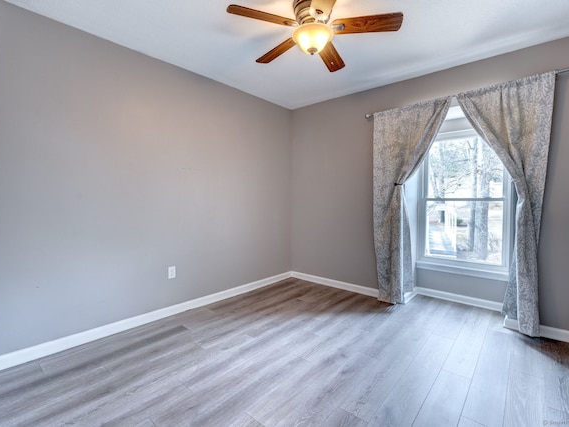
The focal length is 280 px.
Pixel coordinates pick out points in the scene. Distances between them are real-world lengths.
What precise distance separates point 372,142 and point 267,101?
4.99ft

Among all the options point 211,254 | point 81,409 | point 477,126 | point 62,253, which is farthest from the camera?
point 211,254

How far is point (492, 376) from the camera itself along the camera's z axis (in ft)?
5.99

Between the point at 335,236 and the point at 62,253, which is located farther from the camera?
the point at 335,236

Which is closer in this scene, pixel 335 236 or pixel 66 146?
pixel 66 146

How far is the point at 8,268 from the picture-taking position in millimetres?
1952

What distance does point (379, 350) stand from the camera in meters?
2.16

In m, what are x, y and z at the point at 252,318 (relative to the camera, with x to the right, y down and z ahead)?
(-0.31, 1.03, 2.74)

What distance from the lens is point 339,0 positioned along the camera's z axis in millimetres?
1890

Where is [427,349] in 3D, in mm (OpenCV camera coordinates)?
(1124, 1068, 2167)

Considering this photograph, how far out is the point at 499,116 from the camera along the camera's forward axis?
2.47 m

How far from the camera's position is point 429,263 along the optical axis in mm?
3251

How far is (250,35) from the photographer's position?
7.55ft

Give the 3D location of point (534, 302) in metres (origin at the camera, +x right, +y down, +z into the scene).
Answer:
(2.06, 0.73, 2.25)

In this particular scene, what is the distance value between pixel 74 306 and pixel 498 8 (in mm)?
3879

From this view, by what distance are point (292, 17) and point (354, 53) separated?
2.55 ft

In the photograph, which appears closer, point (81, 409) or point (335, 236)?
point (81, 409)

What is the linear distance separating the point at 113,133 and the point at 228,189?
127cm

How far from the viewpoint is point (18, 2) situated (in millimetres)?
1945

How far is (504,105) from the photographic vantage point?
242 cm

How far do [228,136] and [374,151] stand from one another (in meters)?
1.72

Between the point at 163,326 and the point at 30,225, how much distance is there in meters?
1.31

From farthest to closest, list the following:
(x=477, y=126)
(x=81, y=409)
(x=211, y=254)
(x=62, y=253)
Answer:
(x=211, y=254) → (x=477, y=126) → (x=62, y=253) → (x=81, y=409)
